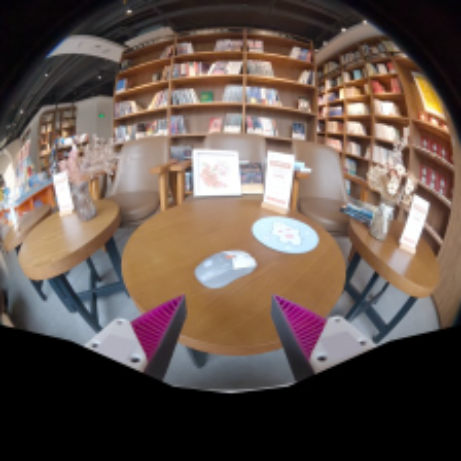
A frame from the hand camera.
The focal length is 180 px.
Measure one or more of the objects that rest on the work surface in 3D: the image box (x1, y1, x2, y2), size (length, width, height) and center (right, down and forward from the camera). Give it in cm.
- grey computer mouse: [196, 251, 257, 288]; [11.4, 5.3, 3.5]; [-0.7, 7.5, 35.2] cm

